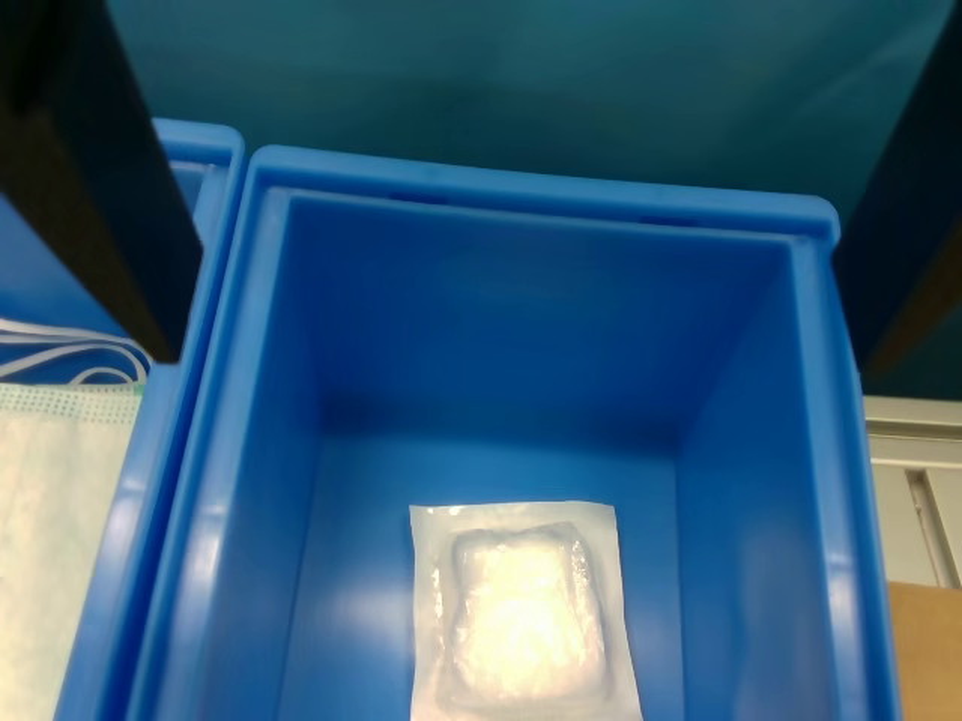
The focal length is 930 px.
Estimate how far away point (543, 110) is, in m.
0.37
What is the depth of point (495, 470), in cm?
33.0
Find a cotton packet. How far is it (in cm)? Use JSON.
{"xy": [519, 601], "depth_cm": 27.7}
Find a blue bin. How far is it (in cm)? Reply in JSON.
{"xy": [439, 337], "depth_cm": 29.0}
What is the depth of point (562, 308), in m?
0.27
